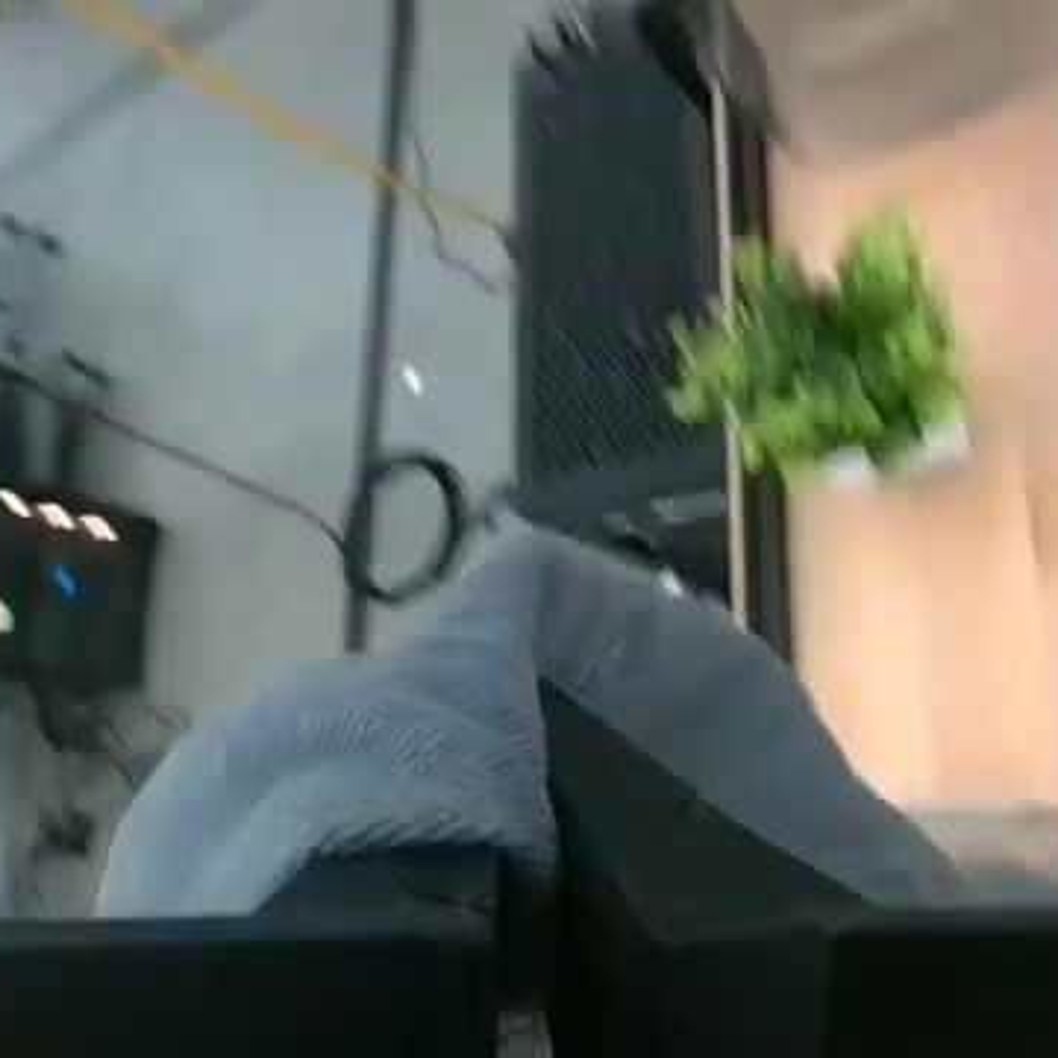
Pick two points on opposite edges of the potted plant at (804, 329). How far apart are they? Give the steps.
Real size ≈ 9.9 cm
Endpoints: (790, 250), (832, 475)
Size in pixels = √((832 - 790)² + (475 - 250)²) = 229 px
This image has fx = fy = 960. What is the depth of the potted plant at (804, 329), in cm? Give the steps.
Depth = focal length × real size / size in pixels = 960 × 9.9 / 229 = 41.5 cm
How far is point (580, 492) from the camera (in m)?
0.949
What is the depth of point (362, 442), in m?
2.104
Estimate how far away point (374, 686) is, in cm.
8.9
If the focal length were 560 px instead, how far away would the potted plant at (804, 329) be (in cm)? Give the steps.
Depth = focal length × real size / size in pixels = 560 × 9.9 / 229 = 24.2 cm
